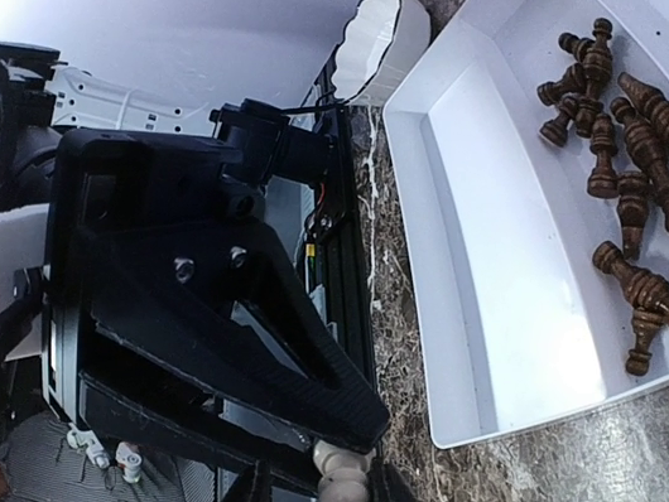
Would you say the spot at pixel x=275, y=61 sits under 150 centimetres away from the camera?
Yes.
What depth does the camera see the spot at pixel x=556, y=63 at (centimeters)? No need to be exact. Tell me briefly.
Its depth is about 22 centimetres.
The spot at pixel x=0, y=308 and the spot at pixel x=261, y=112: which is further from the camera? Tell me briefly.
Probably the spot at pixel x=261, y=112.
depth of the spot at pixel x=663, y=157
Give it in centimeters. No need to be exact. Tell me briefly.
I'd say 15 centimetres.
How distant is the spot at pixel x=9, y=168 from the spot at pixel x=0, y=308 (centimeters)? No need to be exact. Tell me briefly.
Around 8 centimetres.
